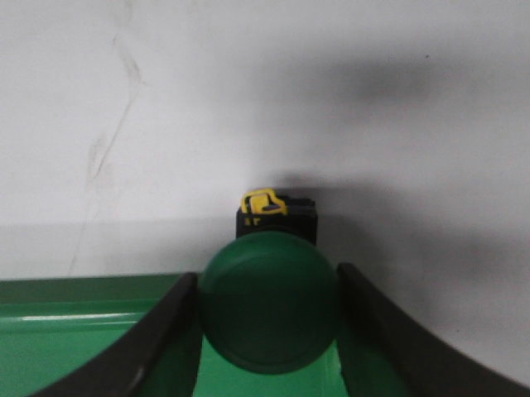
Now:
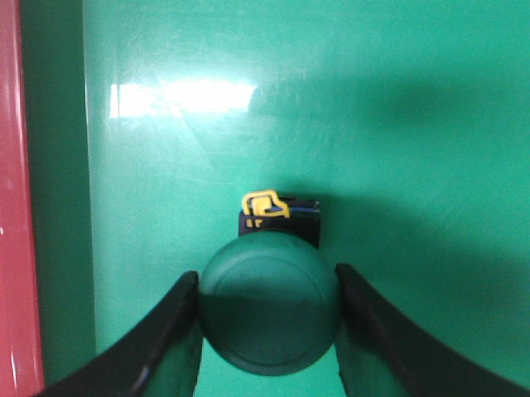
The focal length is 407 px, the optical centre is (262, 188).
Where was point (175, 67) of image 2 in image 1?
out of view
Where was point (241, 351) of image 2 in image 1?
moved
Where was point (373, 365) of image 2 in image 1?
on the gripper
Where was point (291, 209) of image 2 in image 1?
moved
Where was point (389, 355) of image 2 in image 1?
on the gripper
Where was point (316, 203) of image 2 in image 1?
moved
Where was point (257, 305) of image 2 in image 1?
moved
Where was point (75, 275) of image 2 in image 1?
out of view
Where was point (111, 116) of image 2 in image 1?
out of view
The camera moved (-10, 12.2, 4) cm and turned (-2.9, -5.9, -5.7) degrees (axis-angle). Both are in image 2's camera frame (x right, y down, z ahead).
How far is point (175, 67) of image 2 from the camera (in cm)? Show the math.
In image 1: out of view, so can't triangulate
Depth by eye ≈ 17.1 cm
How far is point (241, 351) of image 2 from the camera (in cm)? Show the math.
In image 1: it moved, so can't triangulate
Depth by eye ≈ 10.3 cm
